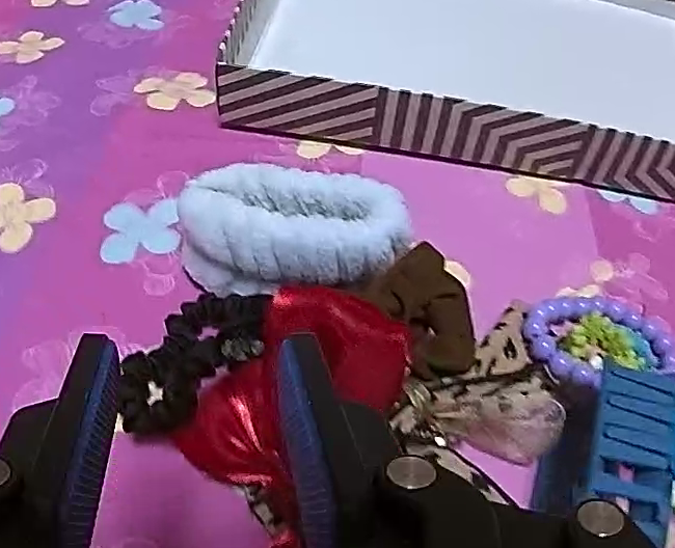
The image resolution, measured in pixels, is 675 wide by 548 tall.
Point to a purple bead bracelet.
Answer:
[596, 333]

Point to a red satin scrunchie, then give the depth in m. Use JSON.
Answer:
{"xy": [363, 347], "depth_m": 0.173}

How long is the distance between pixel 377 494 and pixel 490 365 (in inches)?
5.80

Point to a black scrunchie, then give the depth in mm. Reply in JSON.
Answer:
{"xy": [191, 354], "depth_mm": 197}

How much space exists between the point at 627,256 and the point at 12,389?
0.272 meters

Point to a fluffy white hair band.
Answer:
[290,219]

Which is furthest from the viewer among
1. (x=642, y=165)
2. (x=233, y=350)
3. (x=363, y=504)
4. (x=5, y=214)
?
(x=642, y=165)

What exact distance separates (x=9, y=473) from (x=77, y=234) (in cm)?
20.7

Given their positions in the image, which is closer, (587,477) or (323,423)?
(323,423)

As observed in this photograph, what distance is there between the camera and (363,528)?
78 mm

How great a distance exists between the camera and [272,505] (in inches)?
7.53

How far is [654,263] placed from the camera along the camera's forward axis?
284 millimetres

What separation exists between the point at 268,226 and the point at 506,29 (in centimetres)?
27.1

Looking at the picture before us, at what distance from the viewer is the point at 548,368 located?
0.740ft

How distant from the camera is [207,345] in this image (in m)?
0.199

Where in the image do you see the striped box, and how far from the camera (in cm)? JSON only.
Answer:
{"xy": [503, 126], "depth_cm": 28.6}

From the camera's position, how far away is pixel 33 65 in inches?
13.25

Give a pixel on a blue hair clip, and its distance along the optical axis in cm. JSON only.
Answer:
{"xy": [617, 447], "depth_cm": 17.4}

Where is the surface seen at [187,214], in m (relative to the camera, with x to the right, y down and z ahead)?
(-0.054, -0.022, 0.227)

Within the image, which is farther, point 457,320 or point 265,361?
point 457,320

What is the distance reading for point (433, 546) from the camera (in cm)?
7.1

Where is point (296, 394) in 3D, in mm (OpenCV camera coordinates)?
(-7, 21, 109)

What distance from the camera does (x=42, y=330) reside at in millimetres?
231
